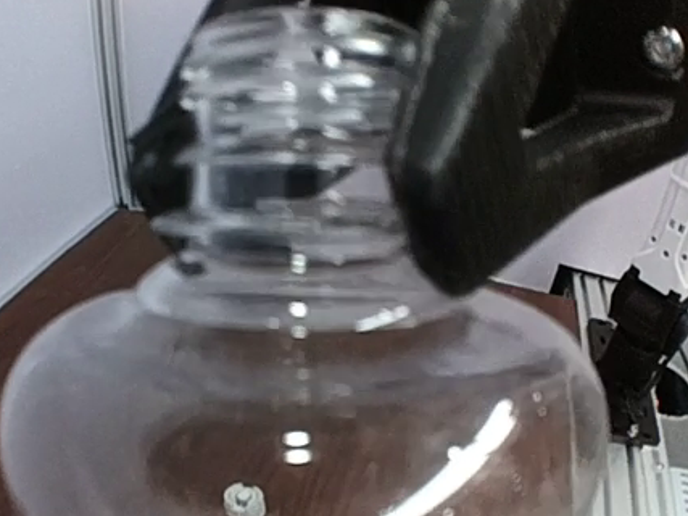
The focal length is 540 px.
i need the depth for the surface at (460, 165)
The surface at (460, 165) sits about 1.6 inches away.
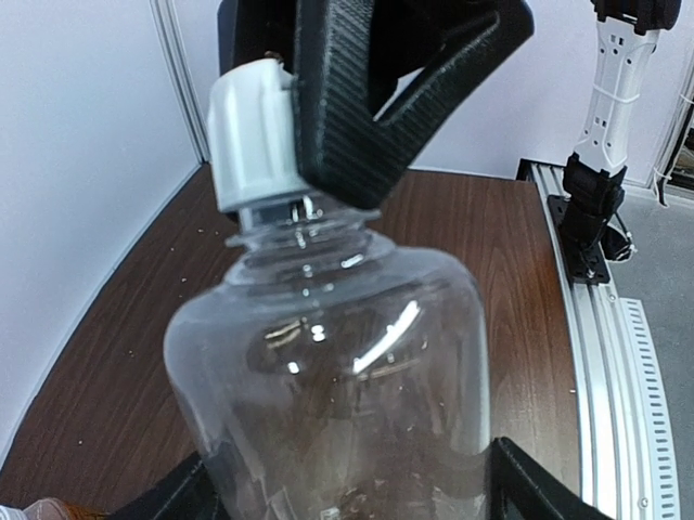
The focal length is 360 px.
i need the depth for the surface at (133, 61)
The surface at (133, 61) sits about 20.5 inches away.
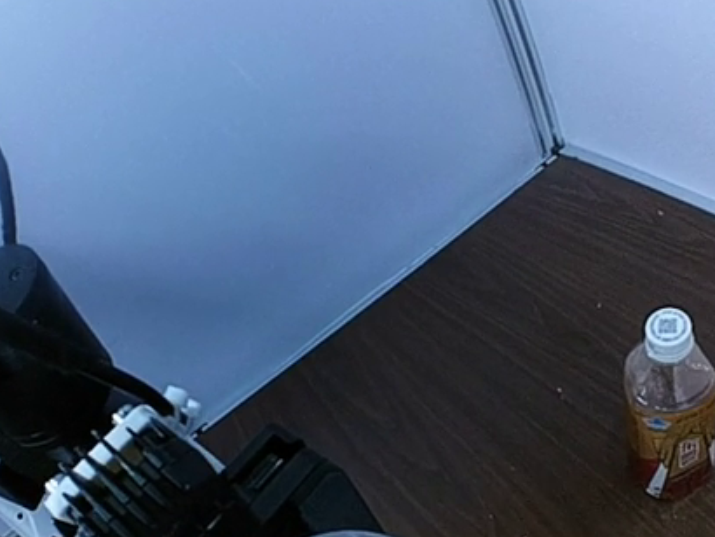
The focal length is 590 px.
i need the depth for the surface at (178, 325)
The surface at (178, 325) sits about 26.7 inches away.
